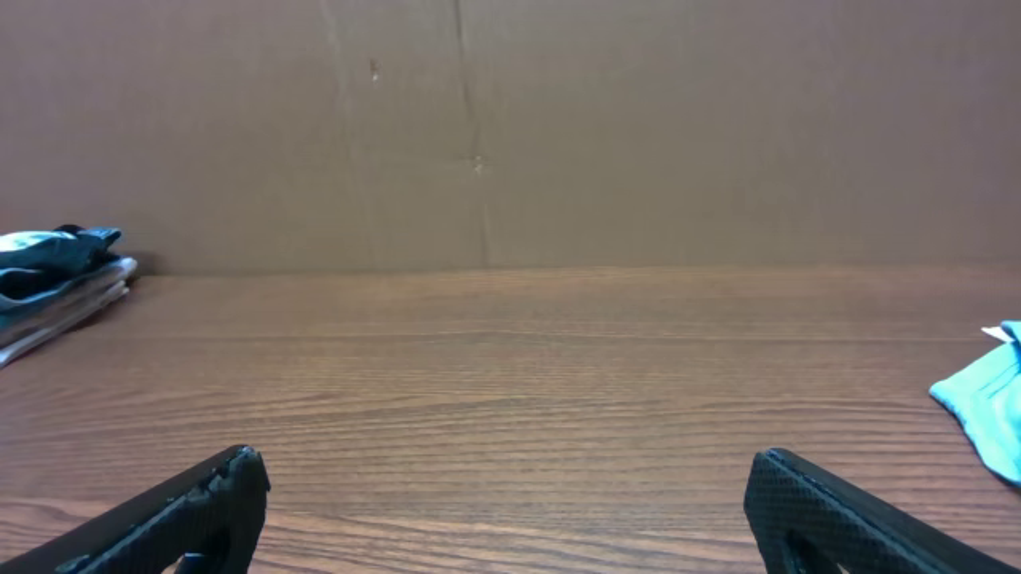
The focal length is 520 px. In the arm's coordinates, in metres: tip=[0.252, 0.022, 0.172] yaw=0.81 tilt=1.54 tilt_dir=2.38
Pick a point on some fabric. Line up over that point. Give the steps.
Fabric: pixel (980, 393)
Where the gripper would land: below the image
Gap right in the image ≈ 0.323 m
Gap up in the image ≈ 0.225 m
Image right, in the arm's axes = (cos(yaw), sin(yaw)) = (cos(0.81), sin(0.81)) = (0.689, 0.724)
Image up, in the arm's axes = (-sin(yaw), cos(yaw)) = (-0.724, 0.689)
Move = gap right × image right + gap up × image up = 0.323 × (0.689, 0.724) + 0.225 × (-0.724, 0.689) = (0.060, 0.389) m
New position = tip + move = (0.252, 0.022) + (0.060, 0.389) = (0.312, 0.411) m
Distance to move = √(0.060² + 0.389²) = 0.394 m
Lined up to begin with (within 0.02 m)? 0.394 ≥ 0.02, so no
